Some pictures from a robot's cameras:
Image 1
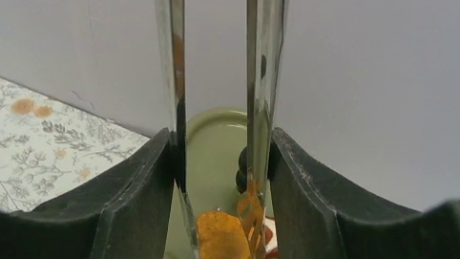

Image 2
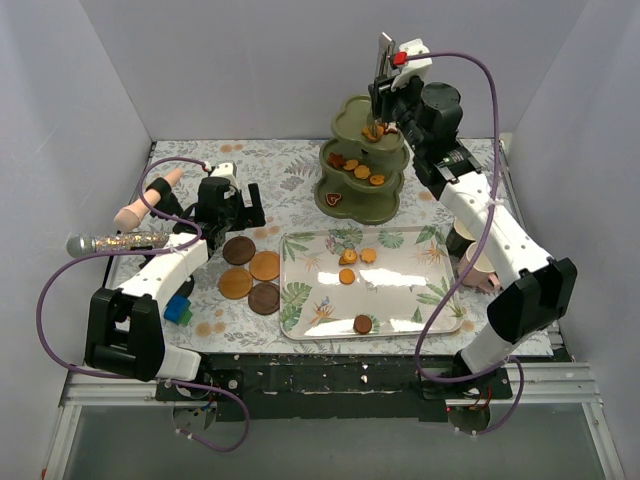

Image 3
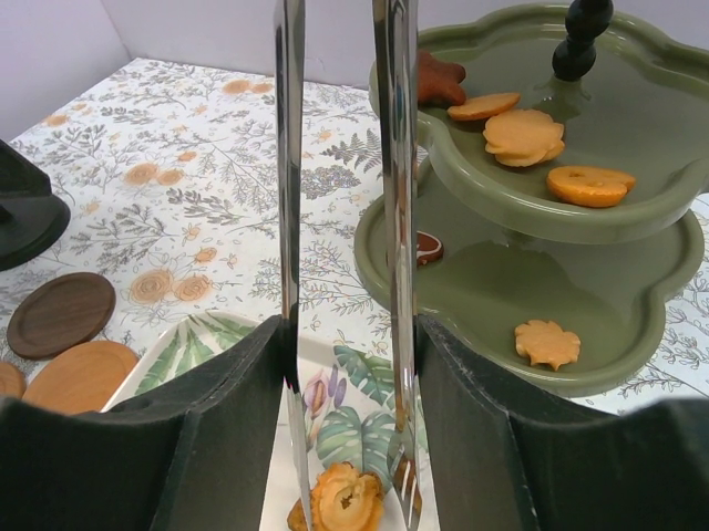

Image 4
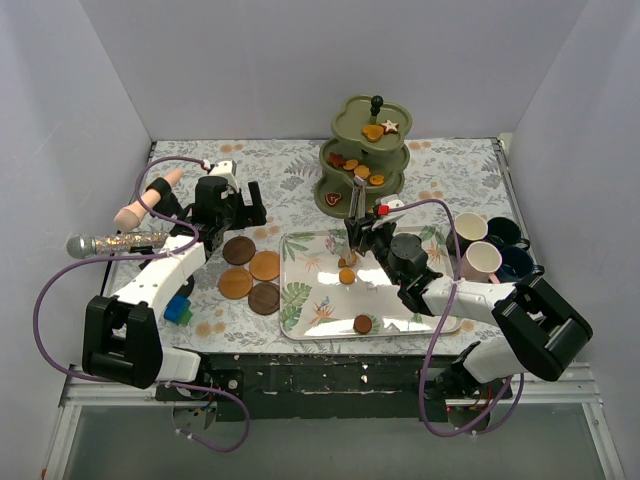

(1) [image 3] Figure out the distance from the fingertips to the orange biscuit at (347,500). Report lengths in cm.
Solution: 14 cm
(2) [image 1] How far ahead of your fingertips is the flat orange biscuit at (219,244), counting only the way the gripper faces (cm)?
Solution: 1 cm
